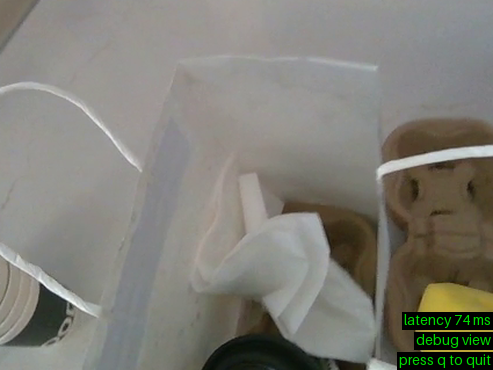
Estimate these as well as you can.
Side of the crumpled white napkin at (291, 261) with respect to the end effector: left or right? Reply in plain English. For the crumpled white napkin at (291, 261), it's right.
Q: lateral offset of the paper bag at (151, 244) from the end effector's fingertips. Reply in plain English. Maybe 2.2 cm left.
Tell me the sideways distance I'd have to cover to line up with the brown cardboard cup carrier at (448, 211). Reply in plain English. That's 23.3 cm right.
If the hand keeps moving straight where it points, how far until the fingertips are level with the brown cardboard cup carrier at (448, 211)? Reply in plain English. 26.7 cm ahead.
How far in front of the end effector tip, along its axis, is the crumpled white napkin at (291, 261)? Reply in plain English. 15.2 cm more.
